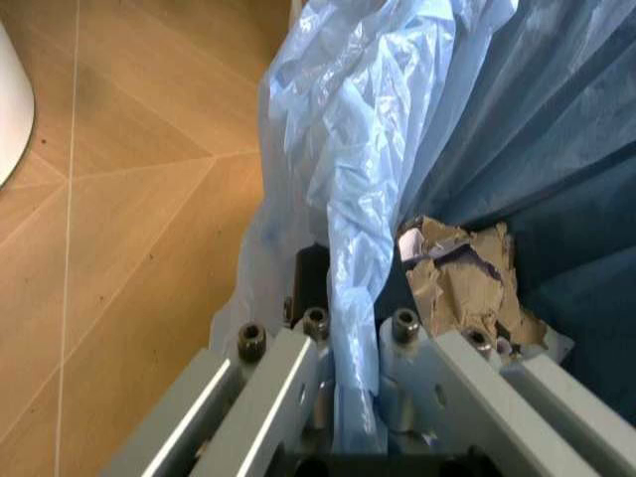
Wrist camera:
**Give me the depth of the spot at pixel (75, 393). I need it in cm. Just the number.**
34.1

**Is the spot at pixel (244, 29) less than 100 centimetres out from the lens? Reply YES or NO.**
YES

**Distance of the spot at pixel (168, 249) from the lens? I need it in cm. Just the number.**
42.3

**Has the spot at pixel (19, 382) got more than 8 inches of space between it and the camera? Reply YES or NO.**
YES

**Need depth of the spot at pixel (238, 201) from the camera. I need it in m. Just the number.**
0.473

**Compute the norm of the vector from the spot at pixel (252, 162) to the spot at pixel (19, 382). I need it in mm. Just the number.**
342

